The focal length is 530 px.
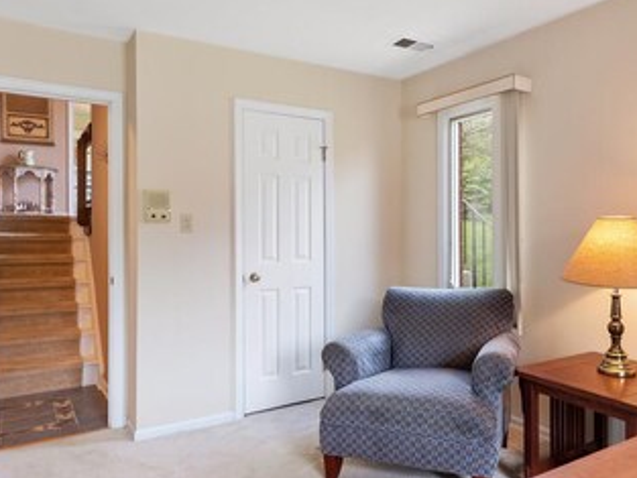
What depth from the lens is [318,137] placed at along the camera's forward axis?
3.64m

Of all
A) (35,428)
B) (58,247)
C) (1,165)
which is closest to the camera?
(35,428)

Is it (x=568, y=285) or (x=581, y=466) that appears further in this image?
(x=568, y=285)

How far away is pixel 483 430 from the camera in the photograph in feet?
7.02

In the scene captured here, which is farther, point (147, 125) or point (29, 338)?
point (29, 338)

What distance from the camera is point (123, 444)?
3027 mm

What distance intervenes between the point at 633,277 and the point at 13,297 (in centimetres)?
468

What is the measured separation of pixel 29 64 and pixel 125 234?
104 centimetres

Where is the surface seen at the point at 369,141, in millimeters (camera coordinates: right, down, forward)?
(390, -710, 3815)

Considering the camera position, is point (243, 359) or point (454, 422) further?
point (243, 359)

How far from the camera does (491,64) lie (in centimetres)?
311

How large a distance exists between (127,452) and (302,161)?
6.51 ft

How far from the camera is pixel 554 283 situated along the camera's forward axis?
8.95ft

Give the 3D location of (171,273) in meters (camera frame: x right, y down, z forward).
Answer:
(-0.82, 0.20, 3.17)

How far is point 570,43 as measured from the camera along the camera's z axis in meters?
2.63

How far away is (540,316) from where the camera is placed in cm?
280

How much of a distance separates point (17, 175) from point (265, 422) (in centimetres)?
568

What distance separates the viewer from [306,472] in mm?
2586

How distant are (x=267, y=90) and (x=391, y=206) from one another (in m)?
1.22

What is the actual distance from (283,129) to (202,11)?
936mm

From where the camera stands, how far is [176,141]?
3179 millimetres

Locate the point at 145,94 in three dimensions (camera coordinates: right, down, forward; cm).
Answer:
(-95, -82, 309)

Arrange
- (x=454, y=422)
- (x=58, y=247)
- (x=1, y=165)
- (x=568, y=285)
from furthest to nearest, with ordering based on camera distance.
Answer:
(x=1, y=165)
(x=58, y=247)
(x=568, y=285)
(x=454, y=422)
